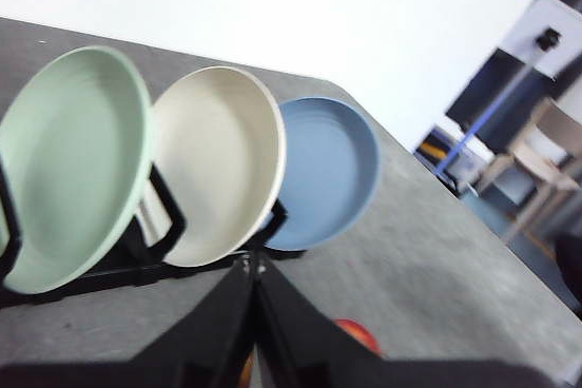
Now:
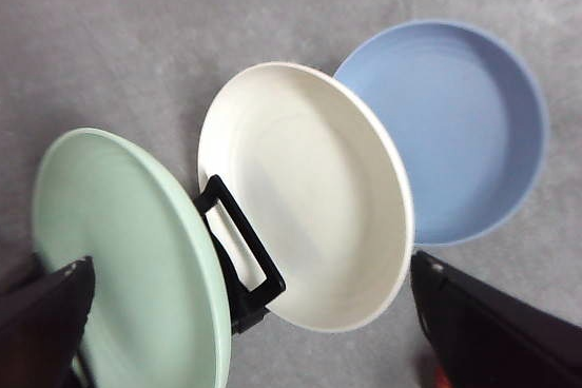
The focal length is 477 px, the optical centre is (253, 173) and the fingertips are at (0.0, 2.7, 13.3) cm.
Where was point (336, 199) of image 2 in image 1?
[234, 175]
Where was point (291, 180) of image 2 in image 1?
[204, 163]
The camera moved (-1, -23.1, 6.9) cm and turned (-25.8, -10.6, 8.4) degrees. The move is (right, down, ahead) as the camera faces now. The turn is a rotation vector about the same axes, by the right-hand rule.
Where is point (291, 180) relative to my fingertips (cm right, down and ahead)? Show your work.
Match in image 1: (204, 163)
Lens distortion: small
Corrected for the turn = (204, 163) rotated by (25.8, 10.6, -8.4) degrees = (275, -68)
Shift in y = -68 − 180 = -248 px
Pixels from centre = -68 − 173 = -241 px
Depth = (focal length × move down − pixels from centre × move ahead) / shift = (477 × (-23.1) − (-241) × 6.9) / (-248) = (-11018.7 − (-1662.9)) / (-248) = -9355.8 / (-248) = 37.7 cm
Right of the camera = (x − centre x) × depth / focal length = (291 − 253) × 37.7 / 477 = 3.0 cm
Down from the camera = (y − centre y) × depth / focal length = (180 − 173) × 37.7 / 477 = 0.6 cm
From the fingertips = (right, down, depth) − fingertips = (3.0, 0.6, 37.7) − (0.0, 2.7, 13.3) = (3.0, -2.1, 24.4) cm
Would the fingertips close on that exact spot? no
